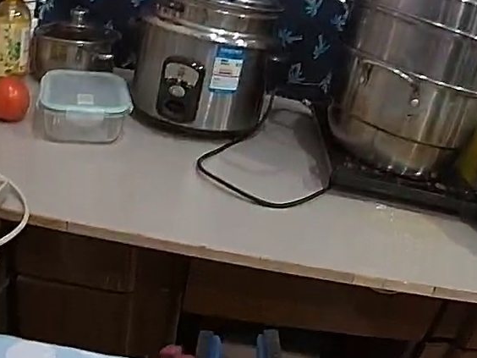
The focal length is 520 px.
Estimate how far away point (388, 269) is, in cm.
66.5
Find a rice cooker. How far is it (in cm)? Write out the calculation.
Position in the image: (207, 67)
Edge pixels: (138, 47), (283, 63)
Apparent span = sqrt((283 - 138)**2 + (63 - 47)**2) = 146 px
Actual span ~ 25.2 cm
Distance = focal length * actual span / apparent span = 520 * 25.2 / 146 = 89.8 cm
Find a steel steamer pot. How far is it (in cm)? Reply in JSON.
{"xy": [429, 44], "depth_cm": 71.4}
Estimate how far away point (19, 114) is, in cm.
80.6
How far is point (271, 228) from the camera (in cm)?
69.1
